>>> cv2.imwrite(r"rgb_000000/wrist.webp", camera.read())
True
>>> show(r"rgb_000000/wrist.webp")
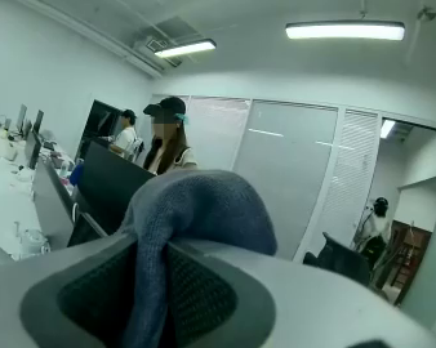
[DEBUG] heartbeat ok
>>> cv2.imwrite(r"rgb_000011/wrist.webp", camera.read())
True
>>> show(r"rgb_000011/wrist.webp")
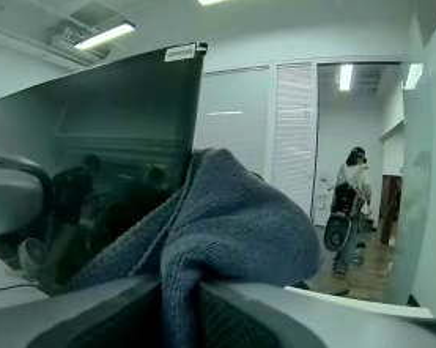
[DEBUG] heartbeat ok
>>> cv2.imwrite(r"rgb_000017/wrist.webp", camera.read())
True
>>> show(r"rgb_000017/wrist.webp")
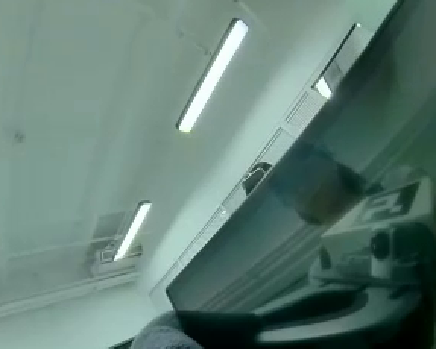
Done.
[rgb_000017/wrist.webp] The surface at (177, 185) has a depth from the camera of 11.7 feet.
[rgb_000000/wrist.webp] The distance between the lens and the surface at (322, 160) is 7.7 feet.
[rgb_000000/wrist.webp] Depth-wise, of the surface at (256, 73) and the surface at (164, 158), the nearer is the surface at (164, 158).
